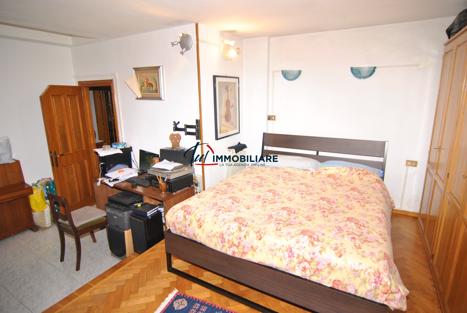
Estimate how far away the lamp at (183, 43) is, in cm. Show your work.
Edges: (191, 38), (179, 52)
Physical span ≈ 22.4 cm
Span in pixels = √((191 - 179)² + (52 - 38)²) = 18 px
Focal length ≈ 230 px
Distance = focal length × physical span / span in pixels = 230 × 22.4 / 18 = 286.2 cm
